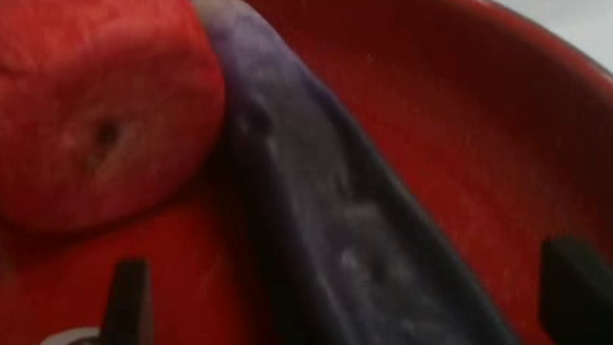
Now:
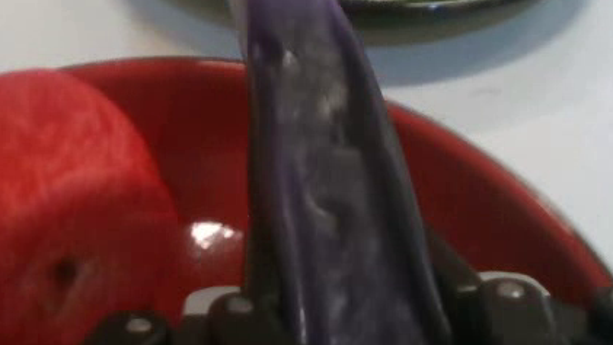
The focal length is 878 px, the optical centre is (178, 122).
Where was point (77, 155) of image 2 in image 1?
[122, 6]
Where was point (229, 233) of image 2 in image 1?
hidden
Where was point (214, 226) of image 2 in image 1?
hidden
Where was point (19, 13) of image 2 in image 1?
out of view
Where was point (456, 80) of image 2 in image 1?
out of view
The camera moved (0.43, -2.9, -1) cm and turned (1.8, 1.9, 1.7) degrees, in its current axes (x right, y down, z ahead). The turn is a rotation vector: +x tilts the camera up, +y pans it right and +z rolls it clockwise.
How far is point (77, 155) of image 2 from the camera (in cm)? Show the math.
Same point in image 1: (122, 6)
Lens distortion: small
Corrected for the turn = (122, 6) rotated by (-1.8, -1.9, -1.7) degrees = (90, 36)
Shift in y = 36 - 155 = -119 px
Pixels from centre = 36 - 122 = -86 px
Depth = (focal length * move down - pixels from centre * move ahead) / shift = (878 * (-2.9) - (-86) * (-1)) / (-119) = (-2546.2 - 86) / (-119) = -2632.2 / (-119) = 22.1 cm
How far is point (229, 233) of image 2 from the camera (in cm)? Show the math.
Same point in image 1: hidden, so can't triangulate
Depth: about 27.7 cm
